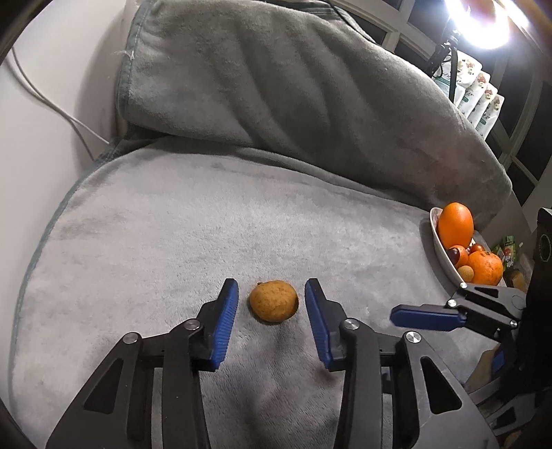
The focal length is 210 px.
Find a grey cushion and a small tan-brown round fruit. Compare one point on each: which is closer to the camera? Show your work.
Grey cushion: pixel (276, 86), depth ≈ 18.5 cm
Small tan-brown round fruit: pixel (274, 301), depth ≈ 11.9 cm
Compare the depths: 11.9 < 18.5
Closer to the camera: small tan-brown round fruit
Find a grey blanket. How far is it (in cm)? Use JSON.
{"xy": [155, 235], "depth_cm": 14.2}
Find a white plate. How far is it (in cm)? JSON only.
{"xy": [445, 257], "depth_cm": 19.3}
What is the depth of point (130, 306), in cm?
10.3
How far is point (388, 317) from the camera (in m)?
0.152
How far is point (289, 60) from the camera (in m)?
0.162
